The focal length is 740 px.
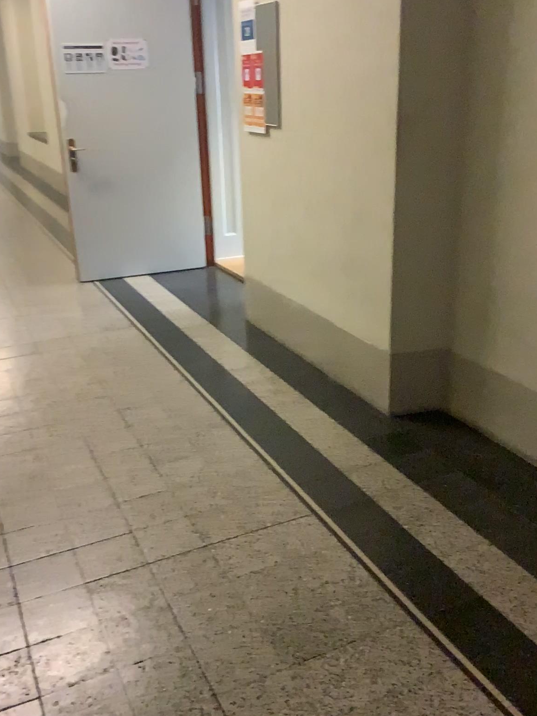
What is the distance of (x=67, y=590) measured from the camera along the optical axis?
7.54ft

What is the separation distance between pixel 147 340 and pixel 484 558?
103 inches

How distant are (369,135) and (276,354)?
57.4 inches

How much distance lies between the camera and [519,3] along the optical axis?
8.38 ft

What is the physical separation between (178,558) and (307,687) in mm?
672

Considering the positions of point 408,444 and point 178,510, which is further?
point 408,444

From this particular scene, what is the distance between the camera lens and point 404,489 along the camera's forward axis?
2.79 metres

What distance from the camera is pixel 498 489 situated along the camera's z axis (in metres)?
2.76

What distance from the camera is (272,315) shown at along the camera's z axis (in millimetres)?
4376

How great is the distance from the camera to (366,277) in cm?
333

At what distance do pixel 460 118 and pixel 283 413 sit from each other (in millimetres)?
1499

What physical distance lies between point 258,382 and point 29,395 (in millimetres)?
1142

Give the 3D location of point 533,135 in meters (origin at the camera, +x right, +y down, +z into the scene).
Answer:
(0.95, -0.80, 2.61)

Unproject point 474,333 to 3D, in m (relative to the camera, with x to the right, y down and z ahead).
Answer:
(0.87, -0.11, 3.12)

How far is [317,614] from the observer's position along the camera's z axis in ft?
7.12

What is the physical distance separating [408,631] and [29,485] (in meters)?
1.56

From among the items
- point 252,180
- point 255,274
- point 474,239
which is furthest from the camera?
point 255,274

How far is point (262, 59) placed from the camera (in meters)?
3.86

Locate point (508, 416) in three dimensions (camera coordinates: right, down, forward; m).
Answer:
(0.98, 0.24, 3.00)

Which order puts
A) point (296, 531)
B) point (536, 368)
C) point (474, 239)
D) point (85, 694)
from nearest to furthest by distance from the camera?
1. point (85, 694)
2. point (296, 531)
3. point (536, 368)
4. point (474, 239)

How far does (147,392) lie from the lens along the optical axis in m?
3.70

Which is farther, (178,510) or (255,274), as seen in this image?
(255,274)

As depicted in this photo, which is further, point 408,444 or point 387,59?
point 408,444
